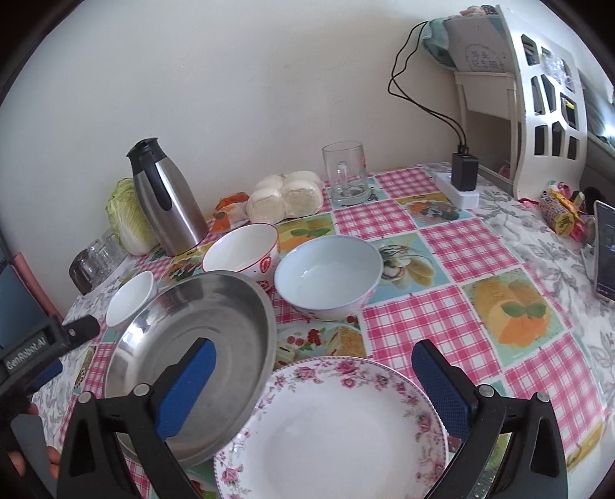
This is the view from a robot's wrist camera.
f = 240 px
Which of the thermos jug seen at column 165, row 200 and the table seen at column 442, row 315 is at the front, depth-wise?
table
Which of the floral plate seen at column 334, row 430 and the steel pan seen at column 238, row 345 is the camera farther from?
steel pan
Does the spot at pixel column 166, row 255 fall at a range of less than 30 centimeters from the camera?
nope
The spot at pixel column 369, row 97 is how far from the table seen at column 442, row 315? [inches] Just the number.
21.7
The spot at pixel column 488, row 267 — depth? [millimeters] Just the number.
249
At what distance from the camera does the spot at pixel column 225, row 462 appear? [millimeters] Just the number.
136
